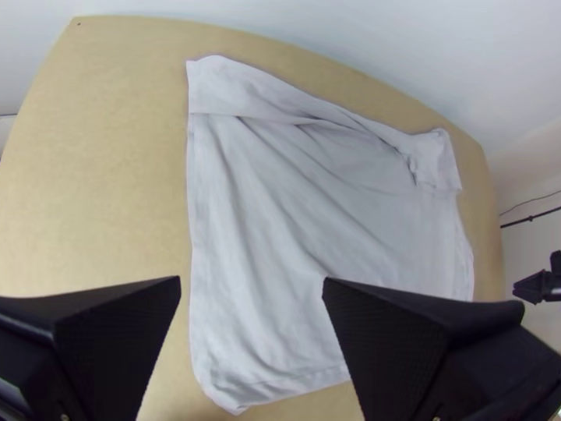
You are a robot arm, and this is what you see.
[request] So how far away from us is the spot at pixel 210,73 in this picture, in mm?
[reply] approximately 355 mm
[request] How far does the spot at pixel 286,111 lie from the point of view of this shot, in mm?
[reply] approximately 393 mm
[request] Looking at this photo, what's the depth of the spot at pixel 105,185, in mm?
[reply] approximately 264 mm
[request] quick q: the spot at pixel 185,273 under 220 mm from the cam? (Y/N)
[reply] N
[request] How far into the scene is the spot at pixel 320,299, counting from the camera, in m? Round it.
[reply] approximately 0.34 m
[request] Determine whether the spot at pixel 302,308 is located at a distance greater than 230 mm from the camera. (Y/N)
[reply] Y
